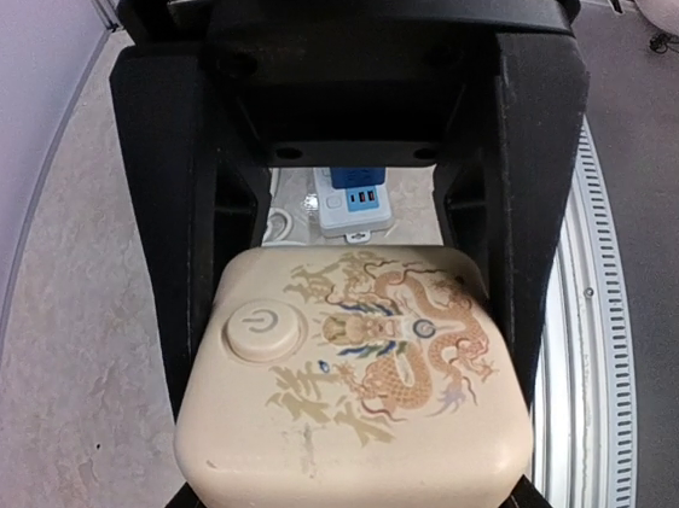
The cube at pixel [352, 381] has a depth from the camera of 6.1 centimetres.
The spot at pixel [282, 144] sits 10.9 centimetres from the camera.
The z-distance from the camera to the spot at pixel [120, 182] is 55.6 centimetres.
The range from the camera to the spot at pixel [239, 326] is 6.7 centimetres.
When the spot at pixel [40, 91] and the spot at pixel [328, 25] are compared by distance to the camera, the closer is the spot at pixel [328, 25].
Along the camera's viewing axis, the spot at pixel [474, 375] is 6.1 centimetres out.
